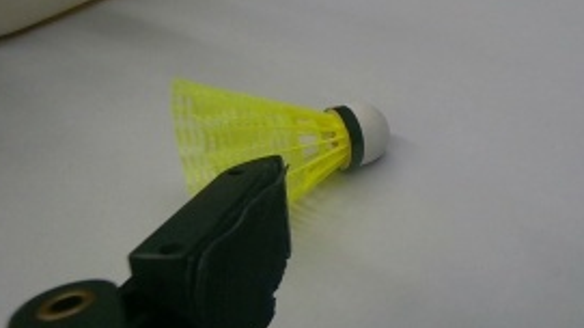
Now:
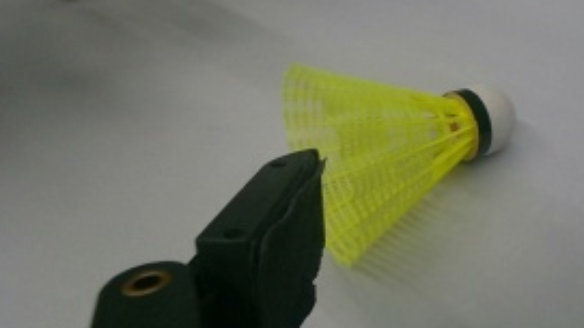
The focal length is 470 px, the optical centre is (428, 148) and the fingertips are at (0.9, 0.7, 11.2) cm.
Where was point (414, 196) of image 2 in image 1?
[296, 201]
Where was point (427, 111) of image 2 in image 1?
[308, 125]
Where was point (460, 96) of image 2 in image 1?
[336, 111]
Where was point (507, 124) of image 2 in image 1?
[380, 136]
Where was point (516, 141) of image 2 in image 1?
[391, 152]
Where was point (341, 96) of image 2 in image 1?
[228, 112]
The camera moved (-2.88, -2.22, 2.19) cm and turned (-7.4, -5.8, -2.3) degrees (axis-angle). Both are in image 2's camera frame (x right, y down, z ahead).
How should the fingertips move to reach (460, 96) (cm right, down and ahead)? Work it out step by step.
In image 1: (336, 111)
Lens distortion: small
With the camera's turn undone = (336, 111) rotated by (7.4, 5.8, 2.3) degrees = (386, 47)
Shift in x = 386 - 460 = -74 px
Pixels from centre = 386 - 428 = -42 px
Depth = (focal length * move right - pixels from centre * move ahead) / shift = (470 * (-2.88) - (-42) * 2.19) / (-74) = (-1353.6 - (-91.98)) / (-74) = -1261.62 / (-74) = 17.0 cm
Right of the camera = (x - centre x) * depth / focal length = (460 - 428) * 17.0 / 470 = 1.2 cm
Down from the camera = (y - centre y) * depth / focal length = (96 - 148) * 17.0 / 470 = -1.9 cm
From the fingertips = (right, down, depth) - fingertips = (1.2, -1.9, 17.0) - (0.9, 0.7, 11.2) = (0.3, -2.6, 5.8) cm
Would the fingertips close on that exact spot? no
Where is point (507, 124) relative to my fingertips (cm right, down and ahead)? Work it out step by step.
In image 1: (380, 136)
Lens distortion: small
With the camera's turn undone = (380, 136) rotated by (7.4, 5.8, 2.3) degrees = (429, 74)
Shift in x = 429 - 507 = -78 px
Pixels from centre = 429 - 428 = 1 px
Depth = (focal length * move right - pixels from centre * move ahead) / shift = (470 * (-2.88) - 1 * 2.19) / (-78) = (-1353.6 - 2.19) / (-78) = -1355.79 / (-78) = 17.4 cm
Right of the camera = (x - centre x) * depth / focal length = (507 - 428) * 17.4 / 470 = 2.9 cm
Down from the camera = (y - centre y) * depth / focal length = (124 - 148) * 17.4 / 470 = -0.9 cm
From the fingertips = (right, down, depth) - fingertips = (2.9, -0.9, 17.4) - (0.9, 0.7, 11.2) = (2.0, -1.6, 6.2) cm
Would the fingertips close on that exact spot? no
